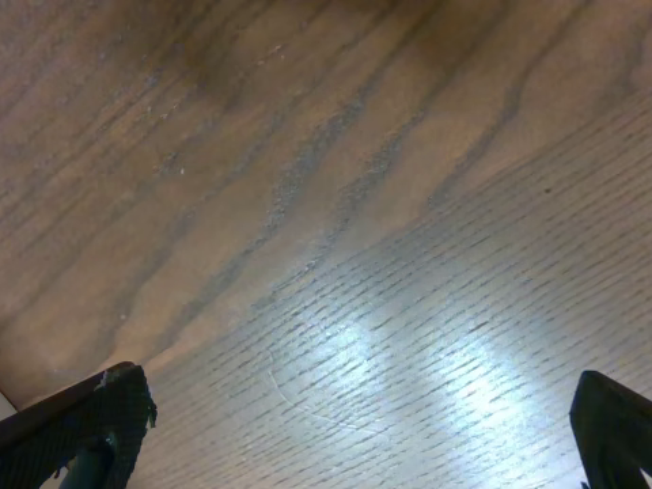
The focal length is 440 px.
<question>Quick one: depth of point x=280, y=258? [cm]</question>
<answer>About 17.3cm.</answer>
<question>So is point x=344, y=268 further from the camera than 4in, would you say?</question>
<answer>Yes.</answer>
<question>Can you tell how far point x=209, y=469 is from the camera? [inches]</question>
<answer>About 8.4in.</answer>
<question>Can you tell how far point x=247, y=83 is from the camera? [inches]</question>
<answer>About 6.0in.</answer>
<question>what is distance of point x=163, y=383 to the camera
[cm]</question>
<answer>About 19.9cm.</answer>
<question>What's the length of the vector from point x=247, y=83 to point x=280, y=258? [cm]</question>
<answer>About 6.5cm.</answer>
